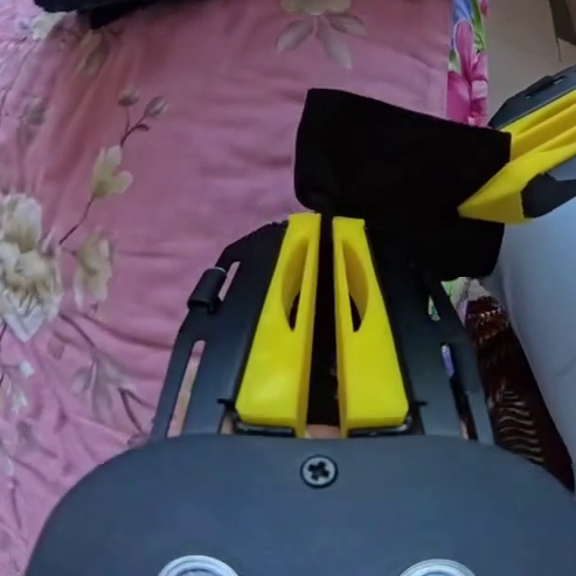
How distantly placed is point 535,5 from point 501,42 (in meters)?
0.421

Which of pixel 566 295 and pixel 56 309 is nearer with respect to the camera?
pixel 566 295

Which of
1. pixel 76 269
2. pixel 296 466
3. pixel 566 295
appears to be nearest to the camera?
pixel 296 466

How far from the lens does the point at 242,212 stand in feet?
1.058

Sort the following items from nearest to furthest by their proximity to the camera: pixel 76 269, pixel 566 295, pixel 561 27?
pixel 566 295 < pixel 76 269 < pixel 561 27

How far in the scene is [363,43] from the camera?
303 millimetres

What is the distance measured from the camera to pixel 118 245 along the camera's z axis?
1.108 ft

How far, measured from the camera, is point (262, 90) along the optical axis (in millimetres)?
316

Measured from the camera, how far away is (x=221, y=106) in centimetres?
32.1

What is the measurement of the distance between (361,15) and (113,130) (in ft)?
1.111

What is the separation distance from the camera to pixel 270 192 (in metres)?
0.319

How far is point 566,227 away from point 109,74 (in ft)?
1.963

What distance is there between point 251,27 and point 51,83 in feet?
1.028

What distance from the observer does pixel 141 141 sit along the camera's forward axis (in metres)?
0.331

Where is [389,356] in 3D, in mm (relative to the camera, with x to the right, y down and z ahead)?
(24, 17, 76)

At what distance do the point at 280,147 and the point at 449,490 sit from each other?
1.062ft

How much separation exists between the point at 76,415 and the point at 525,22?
187.4 cm

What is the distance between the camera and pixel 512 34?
33.81 inches

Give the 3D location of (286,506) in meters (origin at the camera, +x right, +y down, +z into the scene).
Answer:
(-0.001, 0.037, 0.051)

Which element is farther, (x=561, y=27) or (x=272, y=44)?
(x=561, y=27)

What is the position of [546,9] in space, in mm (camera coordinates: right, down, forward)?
(1200, -1244, 826)

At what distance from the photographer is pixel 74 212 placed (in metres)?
0.348

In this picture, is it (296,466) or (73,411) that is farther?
(73,411)
